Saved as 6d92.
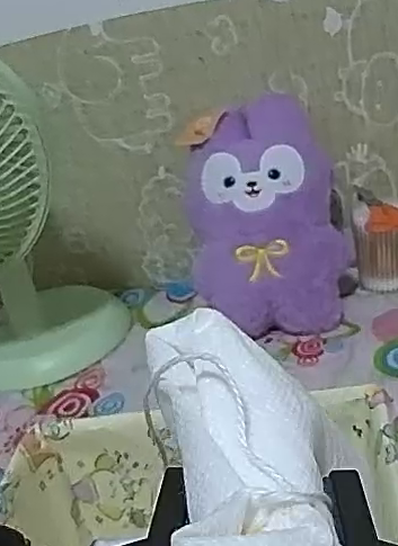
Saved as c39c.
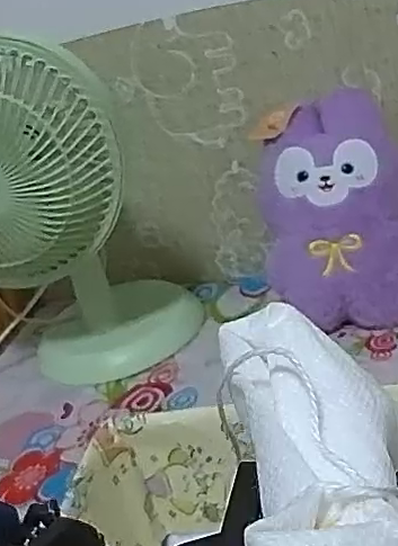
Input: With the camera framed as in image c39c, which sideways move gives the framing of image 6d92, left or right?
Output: right
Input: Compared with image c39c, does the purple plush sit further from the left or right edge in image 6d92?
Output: right
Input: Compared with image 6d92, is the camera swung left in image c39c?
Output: yes
